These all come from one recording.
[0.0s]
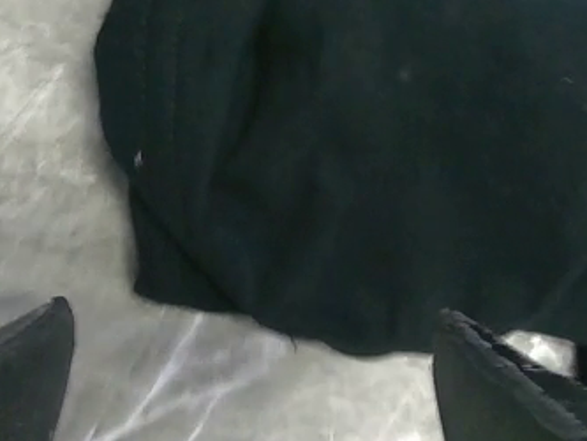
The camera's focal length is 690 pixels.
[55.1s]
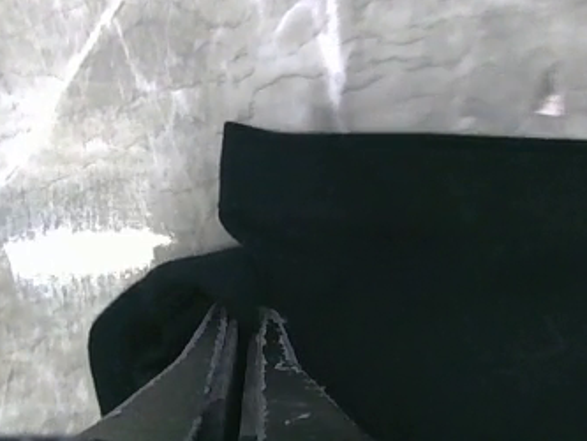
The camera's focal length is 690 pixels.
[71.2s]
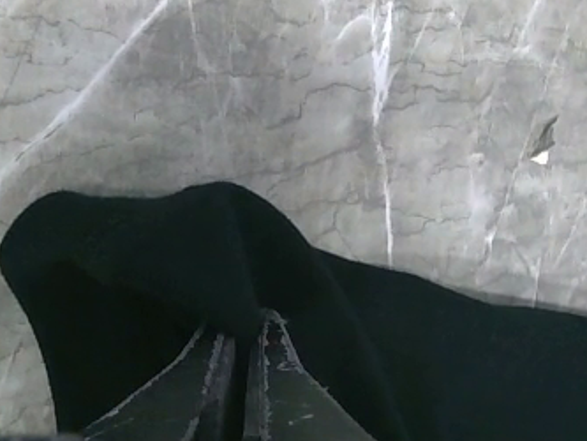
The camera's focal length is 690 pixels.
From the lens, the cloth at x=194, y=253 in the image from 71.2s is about 16.0 centimeters away.
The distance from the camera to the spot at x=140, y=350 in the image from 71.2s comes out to 16.3 centimeters.
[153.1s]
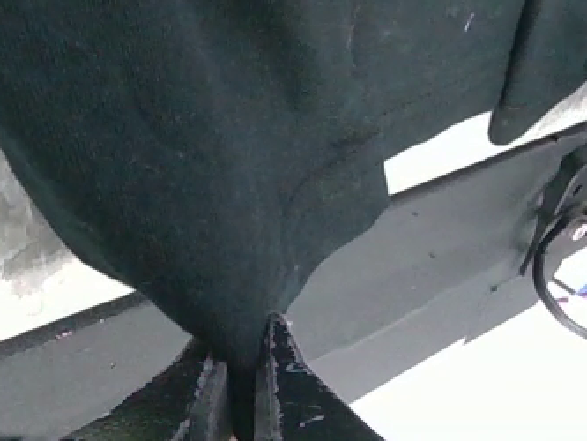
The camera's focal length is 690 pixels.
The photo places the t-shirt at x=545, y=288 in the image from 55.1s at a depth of 18.6 centimeters.
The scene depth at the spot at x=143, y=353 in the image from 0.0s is 19.4 centimeters.
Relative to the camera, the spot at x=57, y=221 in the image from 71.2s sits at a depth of 15.6 centimeters.
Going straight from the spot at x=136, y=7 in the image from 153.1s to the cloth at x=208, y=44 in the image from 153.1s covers 2.4 centimeters.
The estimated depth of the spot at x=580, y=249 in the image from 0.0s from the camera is 18.1 centimeters.
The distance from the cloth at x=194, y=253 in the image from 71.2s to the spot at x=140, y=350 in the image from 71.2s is 2.7 centimeters.
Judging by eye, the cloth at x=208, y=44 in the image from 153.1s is 14.5 centimeters from the camera.
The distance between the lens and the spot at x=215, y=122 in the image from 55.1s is 17.6 centimeters.
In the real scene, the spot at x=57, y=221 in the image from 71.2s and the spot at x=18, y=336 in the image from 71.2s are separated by 2.9 centimeters, point to point.
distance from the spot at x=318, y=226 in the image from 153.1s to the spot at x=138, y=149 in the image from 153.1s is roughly 7.9 centimeters
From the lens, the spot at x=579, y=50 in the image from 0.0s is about 17.6 centimeters away.
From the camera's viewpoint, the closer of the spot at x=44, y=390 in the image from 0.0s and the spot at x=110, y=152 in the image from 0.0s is the spot at x=44, y=390 in the image from 0.0s.
